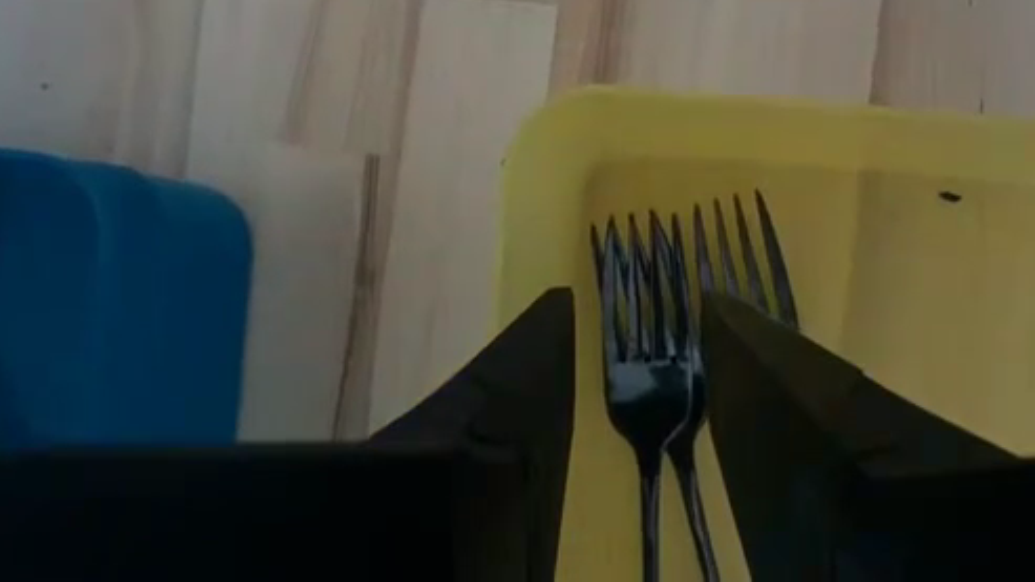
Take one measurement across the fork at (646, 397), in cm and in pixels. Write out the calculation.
Physical size ≈ 2.3 cm
Endpoints: (608, 401), (690, 393)
Apparent size = √((690 - 608)² + (401 - 393)²) = 82 px
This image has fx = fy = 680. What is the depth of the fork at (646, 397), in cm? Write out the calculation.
Depth = focal length · physical size / apparent size = 680 · 2.3 / 82 = 19.1 cm
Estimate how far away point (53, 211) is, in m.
0.215
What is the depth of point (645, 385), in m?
0.190
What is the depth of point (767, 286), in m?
0.195
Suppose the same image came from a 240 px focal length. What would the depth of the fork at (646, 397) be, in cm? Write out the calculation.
Depth = focal length · physical size / apparent size = 240 · 2.3 / 82 = 6.7 cm
